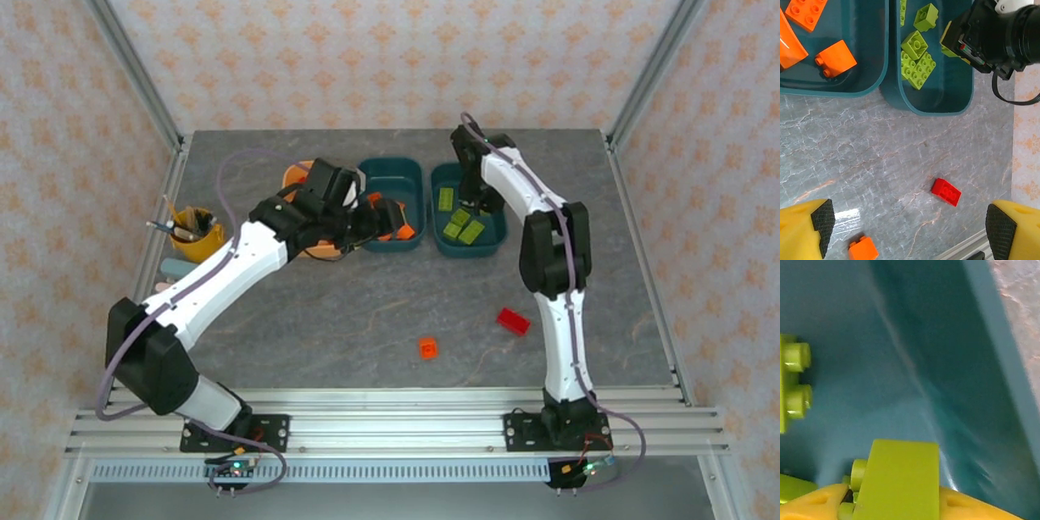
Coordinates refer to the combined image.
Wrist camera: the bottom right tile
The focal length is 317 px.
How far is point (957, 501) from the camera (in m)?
0.080
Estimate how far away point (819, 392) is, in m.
0.130
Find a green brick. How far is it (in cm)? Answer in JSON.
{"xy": [895, 500], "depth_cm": 7.1}
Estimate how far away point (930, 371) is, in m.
0.132
